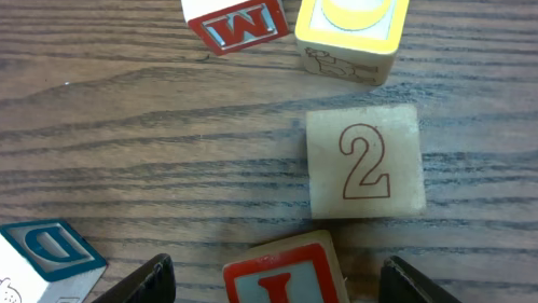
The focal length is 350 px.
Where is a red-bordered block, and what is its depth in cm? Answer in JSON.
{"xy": [248, 24], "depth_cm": 12.0}
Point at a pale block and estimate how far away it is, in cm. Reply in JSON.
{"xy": [354, 9], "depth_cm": 10.0}
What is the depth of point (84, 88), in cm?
15.1
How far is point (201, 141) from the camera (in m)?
0.137
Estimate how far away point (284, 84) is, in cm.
13.3
